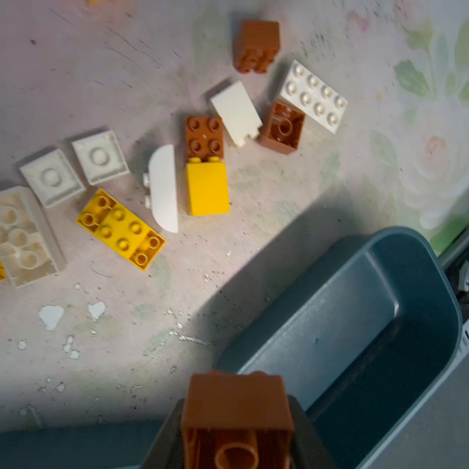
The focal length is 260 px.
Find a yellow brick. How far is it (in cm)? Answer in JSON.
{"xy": [115, 225], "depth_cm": 21.5}
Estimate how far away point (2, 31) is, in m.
0.19
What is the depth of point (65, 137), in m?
0.21
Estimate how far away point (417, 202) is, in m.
0.32
